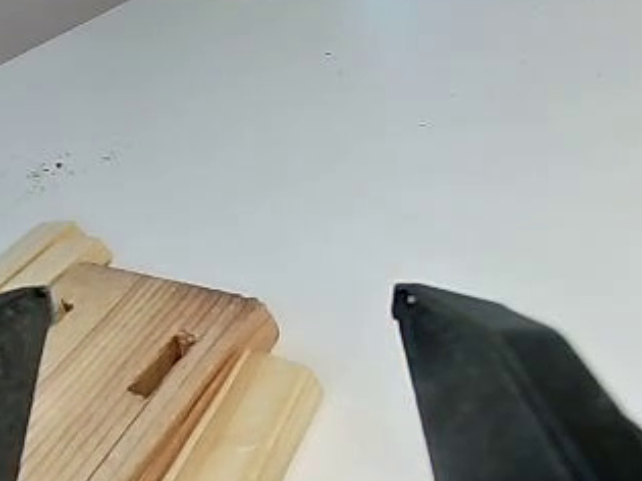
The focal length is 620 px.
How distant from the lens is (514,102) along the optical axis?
1.358 ft

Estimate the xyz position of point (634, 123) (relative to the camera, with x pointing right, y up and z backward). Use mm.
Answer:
(170, 64, -366)

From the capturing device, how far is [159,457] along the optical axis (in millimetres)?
211

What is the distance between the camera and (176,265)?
1.174ft

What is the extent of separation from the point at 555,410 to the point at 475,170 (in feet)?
1.012

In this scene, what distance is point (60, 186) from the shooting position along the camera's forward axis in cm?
48.8

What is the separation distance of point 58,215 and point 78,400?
0.798ft

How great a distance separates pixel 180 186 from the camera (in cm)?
43.9

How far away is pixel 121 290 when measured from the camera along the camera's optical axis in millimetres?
301

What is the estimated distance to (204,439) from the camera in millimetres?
213

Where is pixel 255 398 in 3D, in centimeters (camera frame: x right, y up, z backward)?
(-2.4, -5.8, -22.5)

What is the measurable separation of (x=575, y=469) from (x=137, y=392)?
0.686ft

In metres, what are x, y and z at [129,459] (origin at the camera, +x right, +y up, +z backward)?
(-0.067, -0.077, -0.209)

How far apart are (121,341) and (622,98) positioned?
31.6 centimetres

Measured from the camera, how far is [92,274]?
12.57 inches

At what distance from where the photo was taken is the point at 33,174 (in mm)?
527

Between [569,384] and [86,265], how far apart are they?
30.4 centimetres
